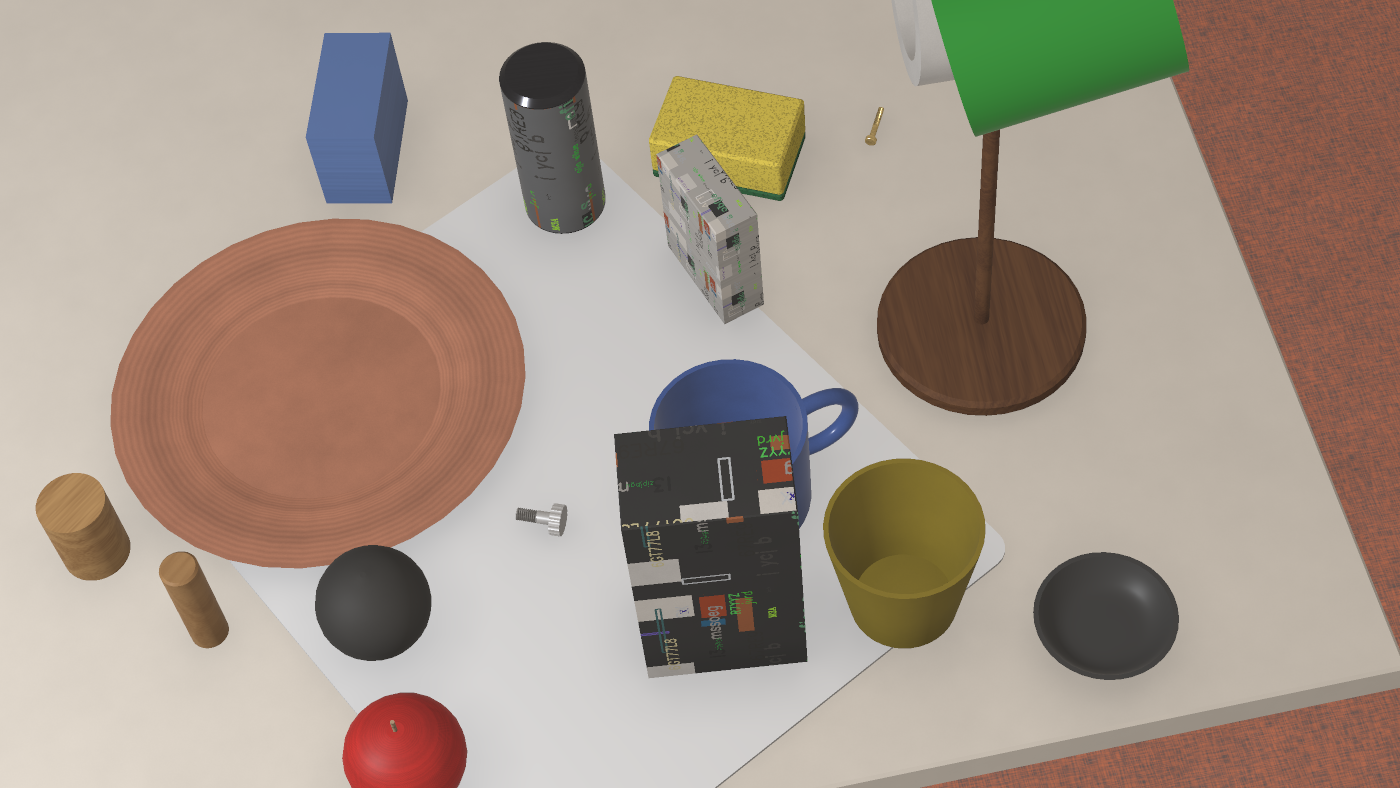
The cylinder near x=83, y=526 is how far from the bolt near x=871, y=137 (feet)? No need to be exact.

2 feet

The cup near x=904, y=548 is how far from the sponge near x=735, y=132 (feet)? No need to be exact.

1 foot

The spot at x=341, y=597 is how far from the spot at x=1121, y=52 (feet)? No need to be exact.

2 feet

